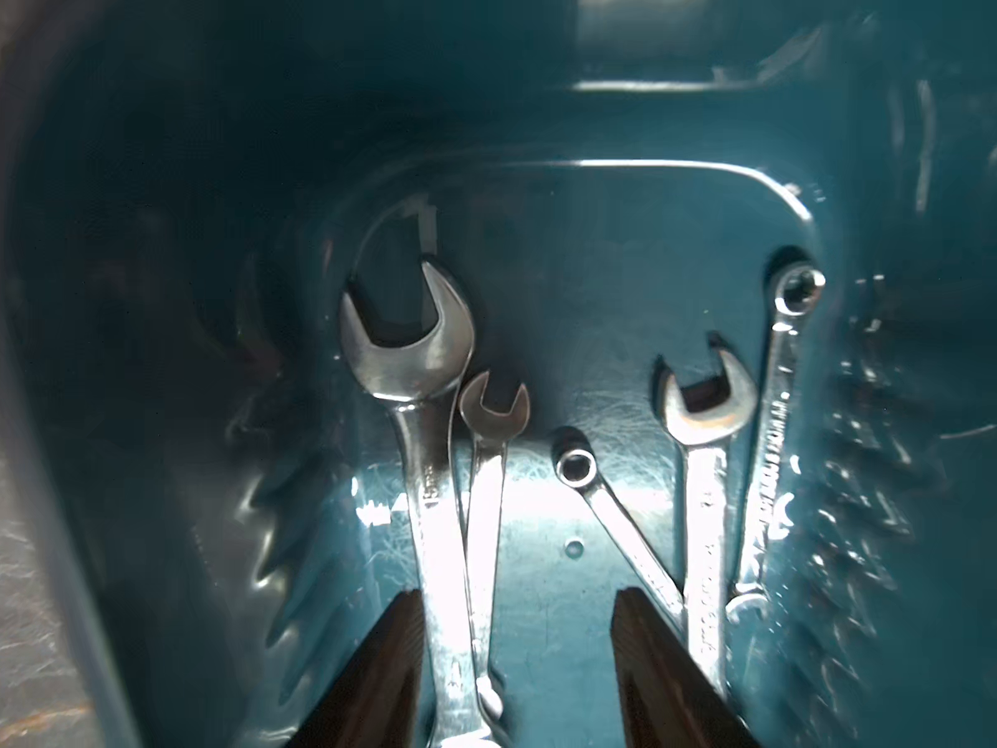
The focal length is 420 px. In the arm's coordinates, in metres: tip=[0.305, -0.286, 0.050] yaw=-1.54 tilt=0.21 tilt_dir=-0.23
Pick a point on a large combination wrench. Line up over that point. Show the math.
Large combination wrench: pixel (409, 373)
Where the gripper would land: (513, 516)
Offset right in the image ~ -0.027 m
Offset up in the image ~ 0.044 m
Image right, in the arm's axes = (cos(yaw), sin(yaw)) = (cos(-1.54), sin(-1.54)) = (0.031, -1.000)
Image up, in the arm's axes = (-sin(yaw), cos(yaw)) = (1.000, 0.031)
Move = offset right * image right + offset up * image up = -0.027 * (0.031, -1.000) + 0.044 * (1.000, 0.031) = (0.043, 0.028) m
Goal = tip + move = (0.305, -0.286) + (0.043, 0.028) = (0.348, -0.258) m
Length of the move = sqrt(0.043**2 + 0.028**2) = 0.051 m
Lined up already (within 0.02 m)? 0.051 >= 0.02, so no
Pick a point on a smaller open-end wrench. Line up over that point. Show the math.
Smaller open-end wrench: pixel (493, 426)
Where the gripper would land: (513, 516)
Offset right in the image ~ -0.005 m
Offset up in the image ~ 0.029 m
Image right, in the arm's axes = (cos(yaw), sin(yaw)) = (cos(-1.54), sin(-1.54)) = (0.031, -1.000)
Image up, in the arm's axes = (-sin(yaw), cos(yaw)) = (1.000, 0.031)
Move = offset right * image right + offset up * image up = -0.005 * (0.031, -1.000) + 0.029 * (1.000, 0.031) = (0.029, 0.006) m
Goal = tip + move = (0.305, -0.286) + (0.029, 0.006) = (0.334, -0.280) m
Length of the move = sqrt(0.029**2 + 0.006**2) = 0.030 m
Lined up already (within 0.02 m)? 0.030 >= 0.02, so no
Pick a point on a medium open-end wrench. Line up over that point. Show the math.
Medium open-end wrench: pixel (707, 429)
Where the gripper would land: (513, 516)
Offset right in the image ~ 0.056 m
Offset up in the image ~ 0.027 m
Image right, in the arm's axes = (cos(yaw), sin(yaw)) = (cos(-1.54), sin(-1.54)) = (0.031, -1.000)
Image up, in the arm's axes = (-sin(yaw), cos(yaw)) = (1.000, 0.031)
Move = offset right * image right + offset up * image up = 0.056 * (0.031, -1.000) + 0.027 * (1.000, 0.031) = (0.029, -0.055) m
Goal = tip + move = (0.305, -0.286) + (0.029, -0.055) = (0.334, -0.341) m
Length of the move = sqrt(0.029**2 + (-0.055)**2) = 0.062 m
Lined up already (within 0.02 m)? 0.062 >= 0.02, so no
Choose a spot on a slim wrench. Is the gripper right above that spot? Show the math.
Slim wrench: pixel (798, 288)
Where the gripper would land: (513, 516)
Offset right in the image ~ 0.077 m
Offset up in the image ~ 0.065 m
Image right, in the arm's axes = (cos(yaw), sin(yaw)) = (cos(-1.54), sin(-1.54)) = (0.031, -1.000)
Image up, in the arm's axes = (-sin(yaw), cos(yaw)) = (1.000, 0.031)
Move = offset right * image right + offset up * image up = 0.077 * (0.031, -1.000) + 0.065 * (1.000, 0.031) = (0.067, -0.075) m
Goal = tip + move = (0.305, -0.286) + (0.067, -0.075) = (0.372, -0.361) m
Length of the move = sqrt(0.067**2 + (-0.075)**2) = 0.101 m
Lined up (within 0.02 m)? 0.101 >= 0.02, so no
